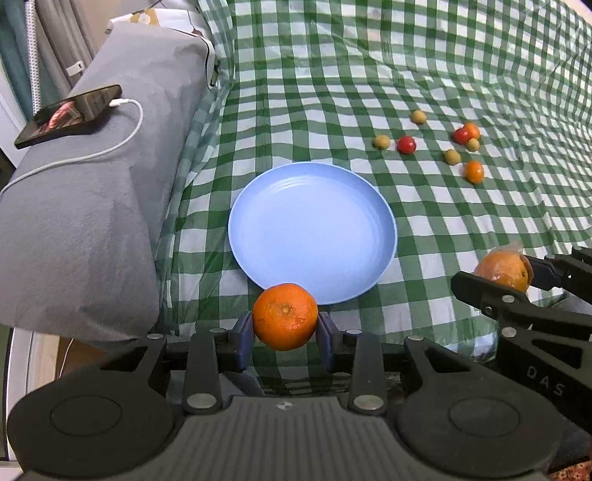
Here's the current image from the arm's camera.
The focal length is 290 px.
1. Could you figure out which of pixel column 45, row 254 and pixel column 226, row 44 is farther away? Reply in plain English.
My answer is pixel column 226, row 44.
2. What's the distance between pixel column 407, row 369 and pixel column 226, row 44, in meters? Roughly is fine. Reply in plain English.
Looks like 0.59 meters.
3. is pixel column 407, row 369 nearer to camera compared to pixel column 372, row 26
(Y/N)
Y
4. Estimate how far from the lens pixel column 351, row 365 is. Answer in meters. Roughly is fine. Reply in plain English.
Approximately 0.09 meters.
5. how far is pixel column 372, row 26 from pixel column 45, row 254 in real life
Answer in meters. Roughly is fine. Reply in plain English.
~0.72 meters
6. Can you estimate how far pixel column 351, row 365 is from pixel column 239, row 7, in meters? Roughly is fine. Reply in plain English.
Around 0.67 meters, point to point.
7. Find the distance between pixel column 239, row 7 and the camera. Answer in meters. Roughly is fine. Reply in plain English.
About 0.45 meters from the camera.
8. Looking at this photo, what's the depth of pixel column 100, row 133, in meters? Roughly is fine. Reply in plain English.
I'd estimate 0.23 meters.
